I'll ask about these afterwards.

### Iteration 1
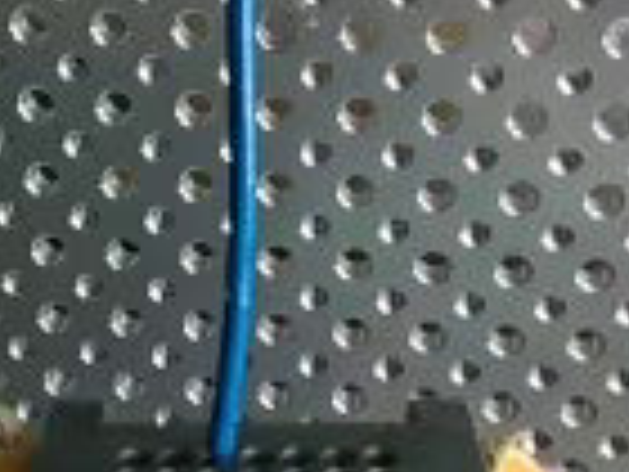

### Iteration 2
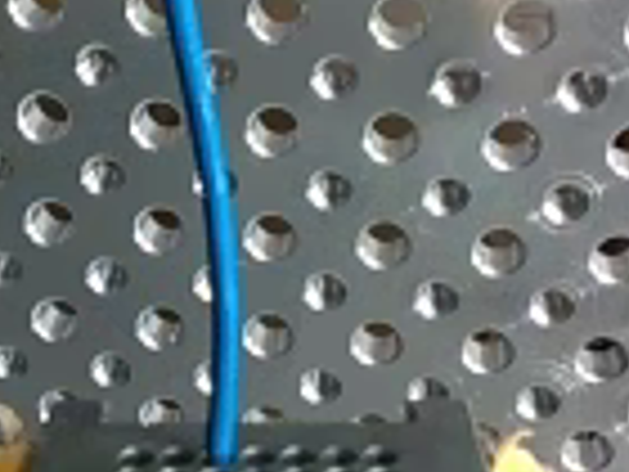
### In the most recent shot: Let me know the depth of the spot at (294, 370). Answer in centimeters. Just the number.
25

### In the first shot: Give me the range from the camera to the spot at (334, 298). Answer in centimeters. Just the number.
35

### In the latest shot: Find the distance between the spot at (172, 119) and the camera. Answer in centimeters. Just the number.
24

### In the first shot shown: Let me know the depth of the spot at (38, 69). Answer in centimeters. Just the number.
33

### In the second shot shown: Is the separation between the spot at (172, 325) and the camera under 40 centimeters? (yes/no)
Yes.

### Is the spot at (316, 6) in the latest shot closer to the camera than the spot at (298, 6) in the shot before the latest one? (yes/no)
Yes.

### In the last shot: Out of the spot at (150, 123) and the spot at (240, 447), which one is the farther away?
spot at (150, 123)

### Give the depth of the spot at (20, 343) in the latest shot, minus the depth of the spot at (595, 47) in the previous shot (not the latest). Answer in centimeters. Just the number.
-7

